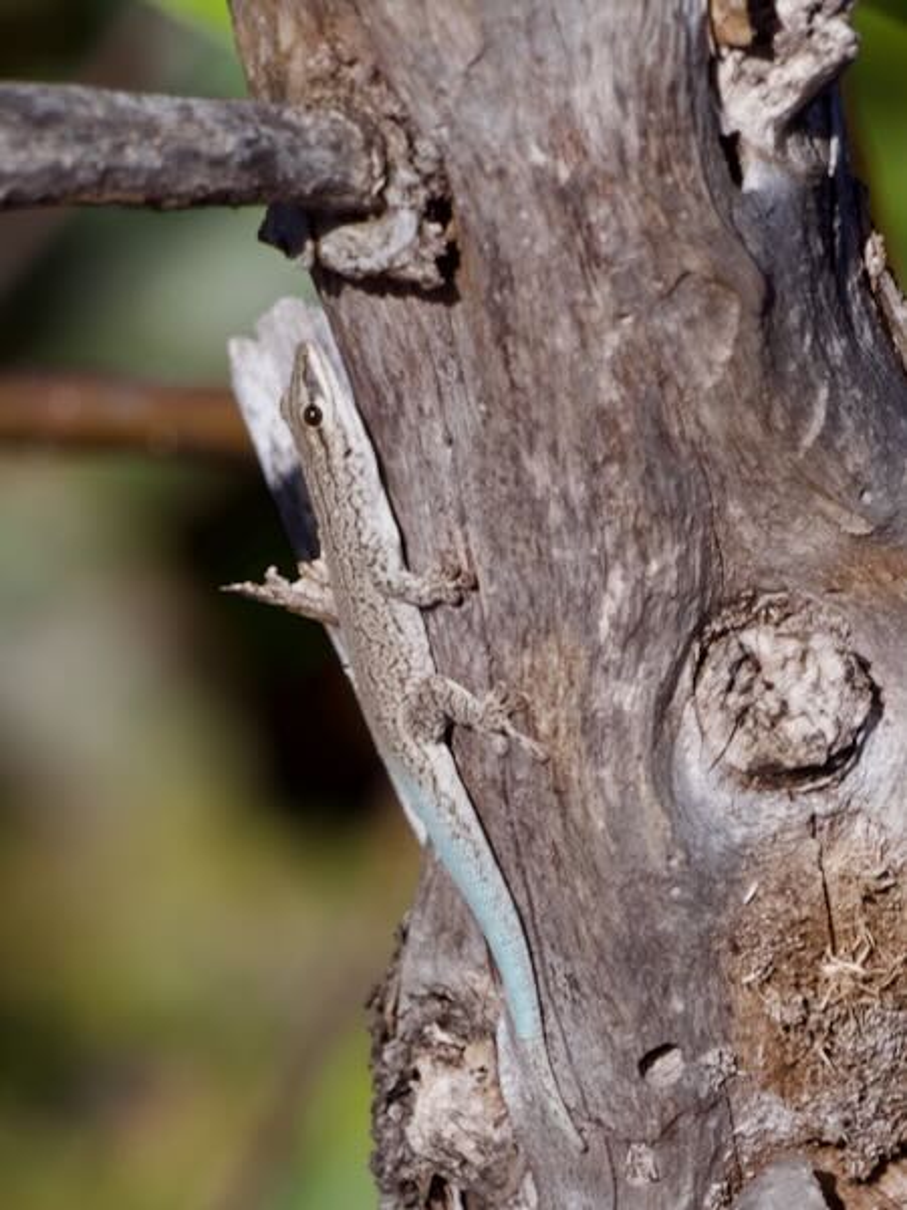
Question: How long does the gecko measure from end to end?
Answer: 3.2 inches.

Question: the wood knot seen at column 783, row 692 how wide
Answer: 0.7 inches.

Question: Say the depth of the wood knot seen at column 783, row 692.
Answer: 12.1 inches.

